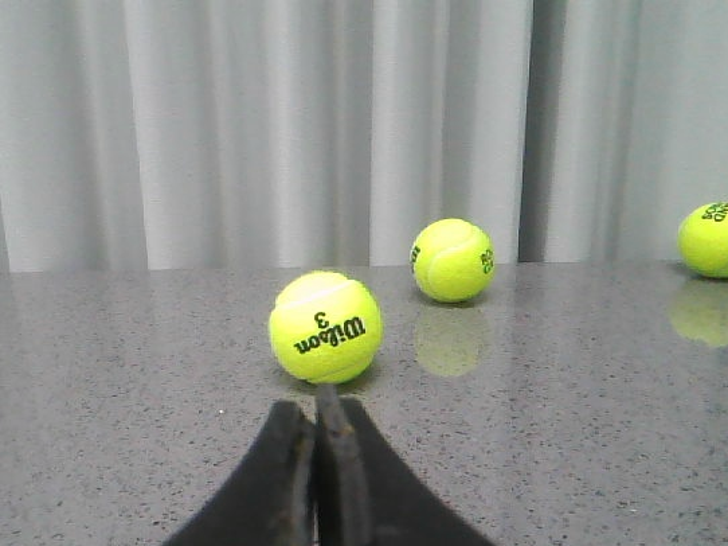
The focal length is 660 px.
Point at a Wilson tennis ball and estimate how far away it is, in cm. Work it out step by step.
Location: (709, 231)
Edge pixels: (709, 205), (709, 276)
Size in the image = 276 - 205 = 71 px
Physical size ≈ 6.2 cm
Depth = focal length * physical size / size in the image = 660 * 6.2 / 71 = 57.6 cm
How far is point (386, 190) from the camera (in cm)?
65.3
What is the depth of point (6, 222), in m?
0.67
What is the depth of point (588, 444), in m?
0.33
